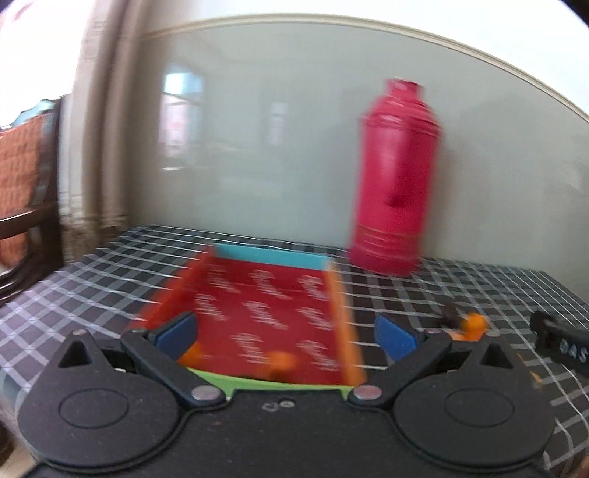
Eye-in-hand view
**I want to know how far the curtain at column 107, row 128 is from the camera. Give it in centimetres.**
49.7

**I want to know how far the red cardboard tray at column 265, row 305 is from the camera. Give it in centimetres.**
33.4

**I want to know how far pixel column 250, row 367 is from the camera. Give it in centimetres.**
22.9

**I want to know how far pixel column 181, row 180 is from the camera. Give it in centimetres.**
61.2

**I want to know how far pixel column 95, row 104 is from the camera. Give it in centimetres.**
45.0

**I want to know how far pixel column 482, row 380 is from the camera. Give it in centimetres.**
5.5

